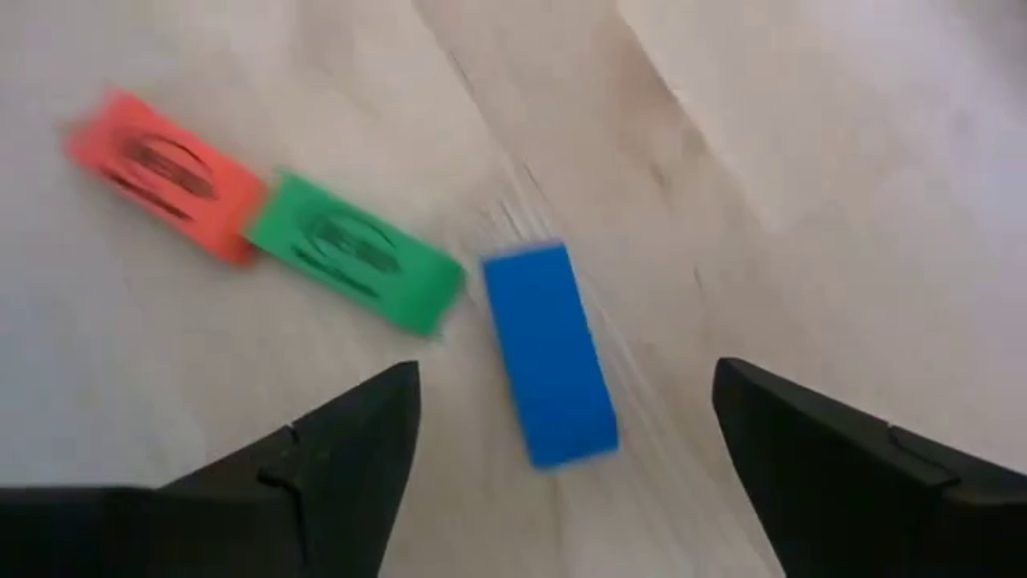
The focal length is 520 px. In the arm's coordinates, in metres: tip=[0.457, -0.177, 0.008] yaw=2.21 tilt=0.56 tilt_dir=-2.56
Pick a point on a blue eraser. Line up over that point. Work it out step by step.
Blue eraser: at (557, 386)
Where the gripper would land: (562, 382)
Offset right in the picture ≈ -0.001 m
Offset up in the picture ≈ -0.001 m
Picture right, in the arm's axes = (cos(yaw), sin(yaw)) = (cos(2.21), sin(2.21)) = (-0.597, 0.803)
Picture up, in the arm's axes = (-sin(yaw), cos(yaw)) = (-0.803, -0.597)
Move = offset right × picture right + offset up × picture up = -0.001 × (-0.597, 0.803) + (-0.001) × (-0.803, -0.597) = (0.001, 0.000) m
Goal = tip + move = (0.457, -0.177) + (0.001, 0.000) = (0.458, -0.177) m
Distance to move = √(0.001² + 0.000²) = 0.001 m
Lined up before the move (within 0.02 m)? 0.001 < 0.02, so yes
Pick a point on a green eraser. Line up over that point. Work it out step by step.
Green eraser: at (397, 275)
Where the gripper would land: (562, 382)
Offset right in the picture ≈ -0.038 m
Offset up in the picture ≈ 0.024 m
Picture right, in the arm's axes = (cos(yaw), sin(yaw)) = (cos(2.21), sin(2.21)) = (-0.597, 0.803)
Picture up, in the arm's axes = (-sin(yaw), cos(yaw)) = (-0.803, -0.597)
Move = offset right × picture right + offset up × picture up = -0.038 × (-0.597, 0.803) + 0.024 × (-0.803, -0.597) = (0.003, -0.045) m
Goal = tip + move = (0.457, -0.177) + (0.003, -0.045) = (0.460, -0.222) m
Distance to move = √(0.003² + (-0.045)²) = 0.045 m
Lined up before the move (within 0.02 m)? 0.045 ≥ 0.02, so no
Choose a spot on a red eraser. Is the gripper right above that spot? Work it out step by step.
Red eraser: at (190, 185)
Where the gripper would land: (562, 382)
Offset right in the picture ≈ -0.087 m
Offset up in the picture ≈ 0.044 m
Picture right, in the arm's axes = (cos(yaw), sin(yaw)) = (cos(2.21), sin(2.21)) = (-0.597, 0.803)
Picture up, in the arm's axes = (-sin(yaw), cos(yaw)) = (-0.803, -0.597)
Move = offset right × picture right + offset up × picture up = -0.087 × (-0.597, 0.803) + 0.044 × (-0.803, -0.597) = (0.017, -0.096) m
Goal = tip + move = (0.457, -0.177) + (0.017, -0.096) = (0.474, -0.273) m
Distance to move = √(0.017² + (-0.096)²) = 0.097 m
Lined up (within 0.02 m)? 0.097 ≥ 0.02, so no
